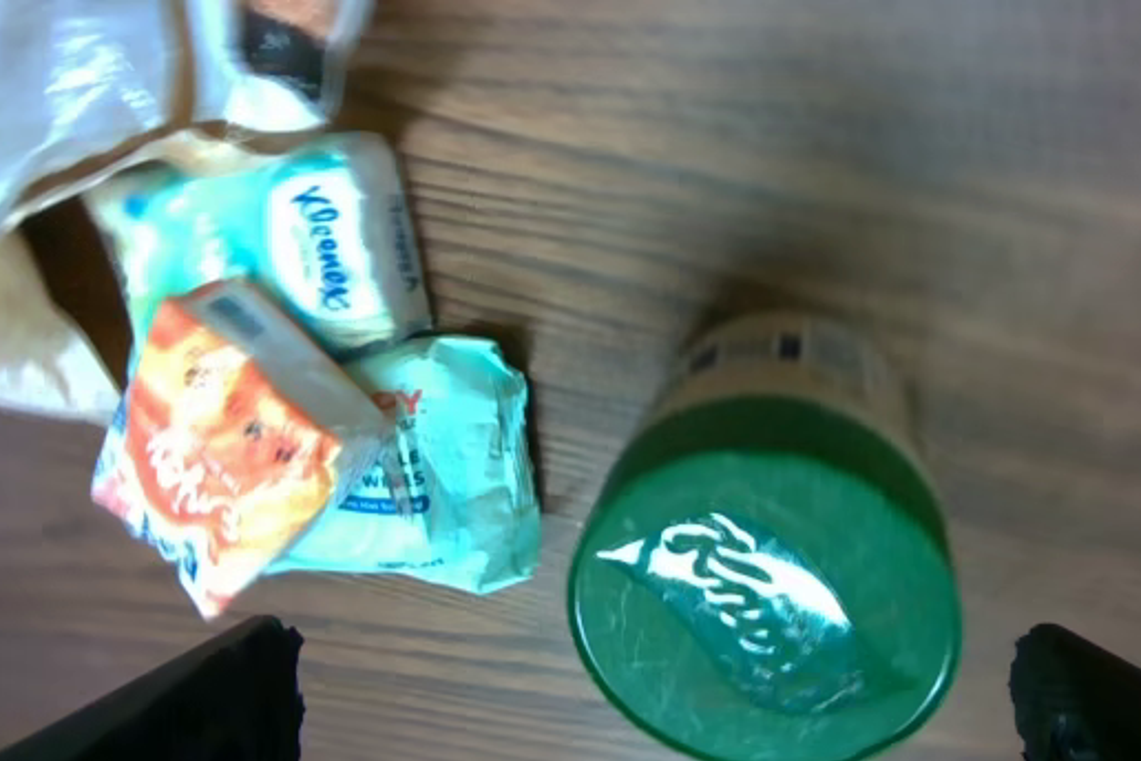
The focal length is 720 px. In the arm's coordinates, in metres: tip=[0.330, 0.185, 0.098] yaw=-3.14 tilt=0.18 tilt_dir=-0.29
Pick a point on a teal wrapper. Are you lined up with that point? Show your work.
Teal wrapper: at (441, 379)
Going straight down, the gripper lands at: (689, 587)
Offset right in the image ≈ -0.075 m
Offset up in the image ≈ 0.004 m
Image right, in the arm's axes = (cos(yaw), sin(yaw)) = (cos(-3.14), sin(-3.14)) = (-1.000, -0.002)
Image up, in the arm's axes = (-sin(yaw), cos(yaw)) = (0.002, -1.000)
Move = offset right * image right + offset up * image up = -0.075 * (-1.000, -0.002) + 0.004 * (0.002, -1.000) = (0.075, -0.004) m
Target = tip + move = (0.330, 0.185) + (0.075, -0.004) = (0.405, 0.181) m
Distance to move = sqrt(0.075^2 + (-0.004)^2) = 0.075 m
Lined up (within 0.02 m)? 0.075 >= 0.02, so no
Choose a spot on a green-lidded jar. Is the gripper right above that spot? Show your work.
Green-lidded jar: at (763, 593)
Going straight down, the gripper lands at: (689, 587)
Offset right in the image ≈ 0.011 m
Offset up in the image ≈ 0.001 m
Image right, in the arm's axes = (cos(yaw), sin(yaw)) = (cos(-3.14), sin(-3.14)) = (-1.000, -0.002)
Image up, in the arm's axes = (-sin(yaw), cos(yaw)) = (0.002, -1.000)
Move = offset right * image right + offset up * image up = 0.011 * (-1.000, -0.002) + 0.001 * (0.002, -1.000) = (-0.011, -0.001) m
Target = tip + move = (0.330, 0.185) + (-0.011, -0.001) = (0.319, 0.184) m
Distance to move = sqrt((-0.011)^2 + (-0.001)^2) = 0.011 m
Lined up (within 0.02 m)? 0.011 < 0.02, so yes
